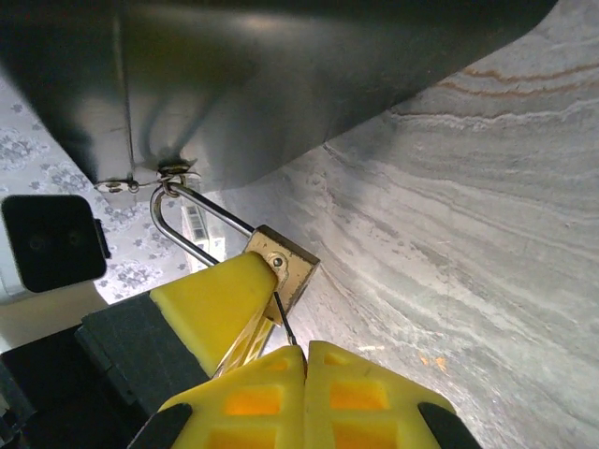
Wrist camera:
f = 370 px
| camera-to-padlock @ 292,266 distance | 5.1 inches |
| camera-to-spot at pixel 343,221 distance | 5.6 inches |
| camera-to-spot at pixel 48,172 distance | 22.3 inches |
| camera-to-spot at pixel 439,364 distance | 4.2 inches |
